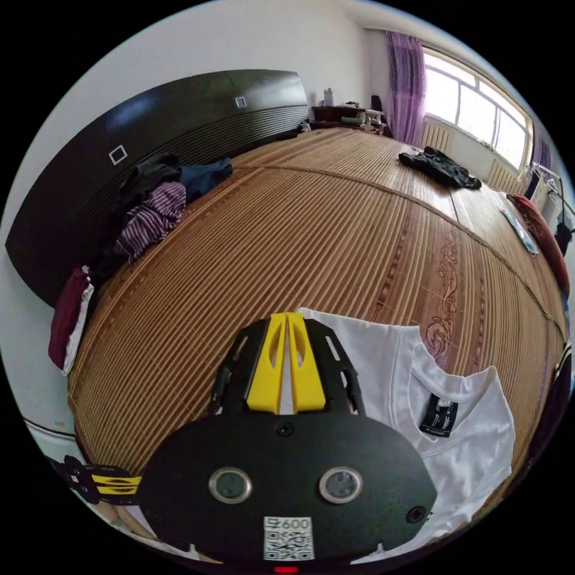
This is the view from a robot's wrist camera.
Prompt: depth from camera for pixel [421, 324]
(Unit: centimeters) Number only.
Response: 21.2

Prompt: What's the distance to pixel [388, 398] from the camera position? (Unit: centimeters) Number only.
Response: 17.3

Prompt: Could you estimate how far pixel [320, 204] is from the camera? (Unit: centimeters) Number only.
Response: 37.3

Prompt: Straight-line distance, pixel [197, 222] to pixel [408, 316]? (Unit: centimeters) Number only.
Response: 54.4

